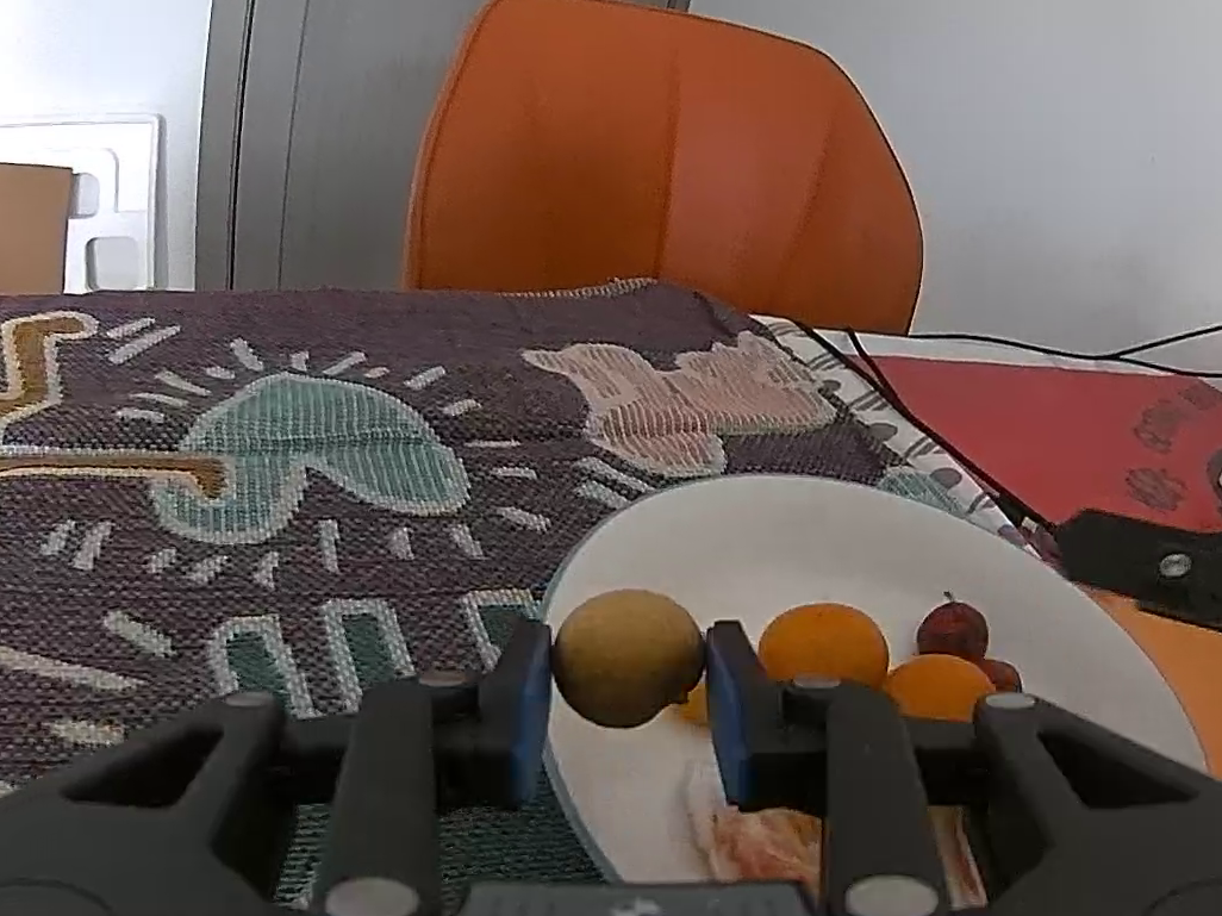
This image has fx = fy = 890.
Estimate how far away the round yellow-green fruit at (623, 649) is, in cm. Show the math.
Physical size ≈ 2.1 cm
Endpoints: (593, 597), (660, 713)
Size in pixels = √((660 - 593)² + (713 - 597)²) = 134 px
Depth = focal length · physical size / size in pixels = 890 · 2.1 / 134 = 13.9 cm
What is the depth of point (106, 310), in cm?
36.6
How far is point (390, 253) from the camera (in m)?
1.646
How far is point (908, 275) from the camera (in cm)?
78.3
